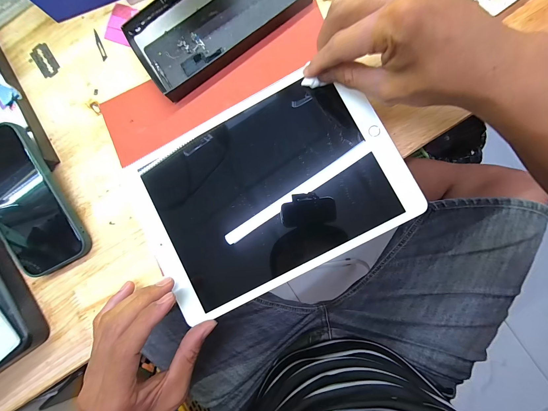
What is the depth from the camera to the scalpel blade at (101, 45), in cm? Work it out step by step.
Opposite edges: (93, 30), (105, 60)
True size across the line of sight ~ 3.6 cm
Size in pixels = sqrt((105 - 93)**2 + (60 - 30)**2) = 32 px
Focal length ~ 230 px
Distance = focal length * true size / size in pixels = 230 * 3.6 / 32 = 25.9 cm
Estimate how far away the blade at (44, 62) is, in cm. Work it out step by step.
Opposite edges: (35, 46), (55, 75)
True size across the line of sight ~ 3.9 cm
Size in pixels = sqrt((55 - 35)**2 + (75 - 46)**2) = 35 px
Distance = focal length * true size / size in pixels = 230 * 3.9 / 35 = 25.6 cm
